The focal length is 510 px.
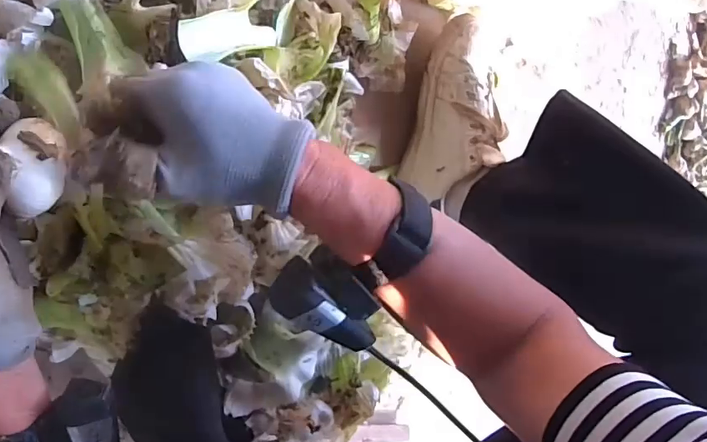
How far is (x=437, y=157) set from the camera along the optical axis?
1.685 ft

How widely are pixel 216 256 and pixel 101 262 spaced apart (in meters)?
0.09

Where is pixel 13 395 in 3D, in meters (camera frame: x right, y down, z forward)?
(-0.181, 0.101, 0.224)

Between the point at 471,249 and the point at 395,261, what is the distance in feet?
0.16

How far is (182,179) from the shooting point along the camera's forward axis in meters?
0.24

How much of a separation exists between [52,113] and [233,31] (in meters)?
0.15

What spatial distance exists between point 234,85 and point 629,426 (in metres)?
0.27

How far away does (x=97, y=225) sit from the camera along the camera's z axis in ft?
1.00

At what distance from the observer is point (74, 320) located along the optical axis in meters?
0.33

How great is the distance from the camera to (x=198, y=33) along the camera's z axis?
0.32 m

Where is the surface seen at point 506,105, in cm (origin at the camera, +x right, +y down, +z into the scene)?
(20.5, -14.6, 63.9)

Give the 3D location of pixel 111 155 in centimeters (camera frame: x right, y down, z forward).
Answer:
(-11.9, -3.2, 23.2)

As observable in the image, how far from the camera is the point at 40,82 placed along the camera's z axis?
24.5 centimetres

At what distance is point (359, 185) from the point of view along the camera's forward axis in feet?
0.90

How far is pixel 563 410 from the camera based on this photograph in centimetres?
24.5

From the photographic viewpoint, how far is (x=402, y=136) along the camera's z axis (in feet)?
1.84
